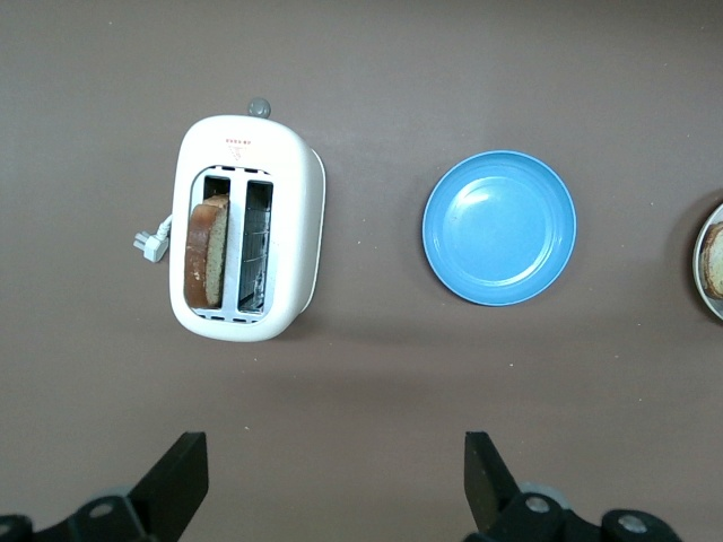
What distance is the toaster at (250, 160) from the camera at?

about 40.8 cm

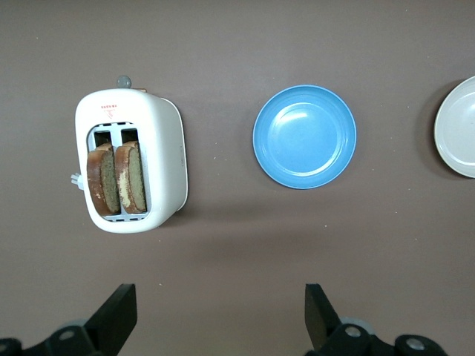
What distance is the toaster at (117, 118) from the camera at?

about 41.4 cm

